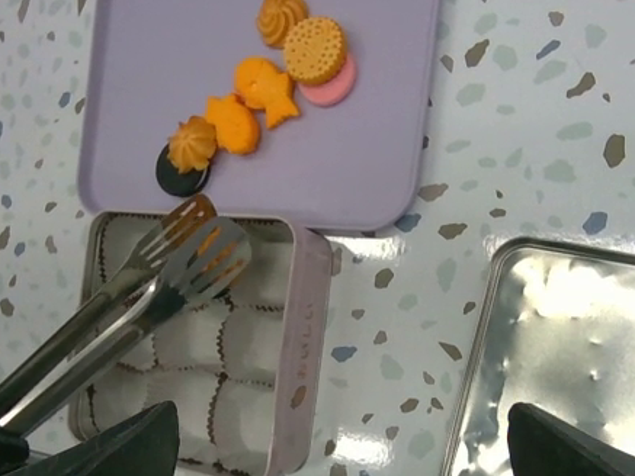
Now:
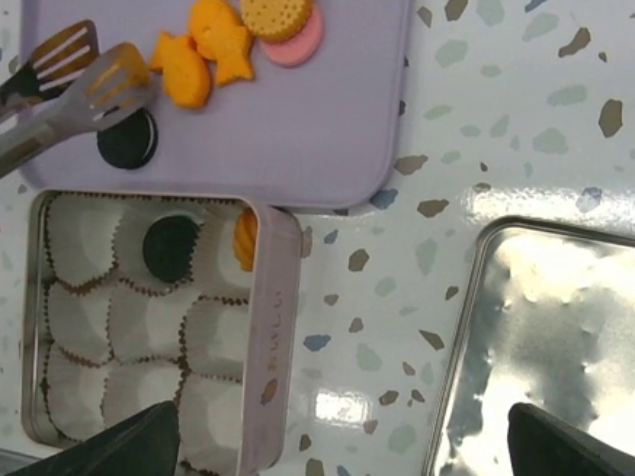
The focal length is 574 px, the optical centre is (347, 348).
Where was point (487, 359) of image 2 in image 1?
[502, 369]
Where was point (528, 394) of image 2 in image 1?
[538, 401]
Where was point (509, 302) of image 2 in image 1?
[522, 316]
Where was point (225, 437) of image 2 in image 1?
[256, 441]
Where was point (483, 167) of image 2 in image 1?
[498, 194]
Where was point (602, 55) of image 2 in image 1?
[605, 96]
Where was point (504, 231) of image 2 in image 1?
[518, 251]
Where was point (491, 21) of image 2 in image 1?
[506, 66]
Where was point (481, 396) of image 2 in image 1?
[496, 404]
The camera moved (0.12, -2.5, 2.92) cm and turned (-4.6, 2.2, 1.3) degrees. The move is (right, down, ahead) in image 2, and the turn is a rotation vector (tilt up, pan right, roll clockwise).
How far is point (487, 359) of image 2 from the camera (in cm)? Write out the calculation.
In image 1: (502, 369)
Lens distortion: small
Without the rotation = (502, 369) rotated by (4.6, -2.2, -1.3) degrees = (479, 320)
Shift in y = 320 - 359 = -39 px
Pixels from centre = 320 - 348 = -28 px
Depth = (focal length × move down - pixels from centre × move ahead) / shift = (574 × (-2.5) - (-28) × 2.92) / (-39) = (-1435 - (-81.76)) / (-39) = -1353.24 / (-39) = 34.7 cm
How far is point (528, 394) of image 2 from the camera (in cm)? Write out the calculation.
In image 1: (538, 401)
Lens distortion: small
Without the rotation = (538, 401) rotated by (4.6, -2.2, -1.3) degrees = (514, 350)
Shift in y = 350 - 394 = -44 px
Pixels from centre = 350 - 348 = 2 px
Depth = (focal length × move down - pixels from centre × move ahead) / shift = (574 × (-2.5) - 2 × 2.92) / (-44) = (-1435 - 5.84) / (-44) = -1440.84 / (-44) = 32.7 cm
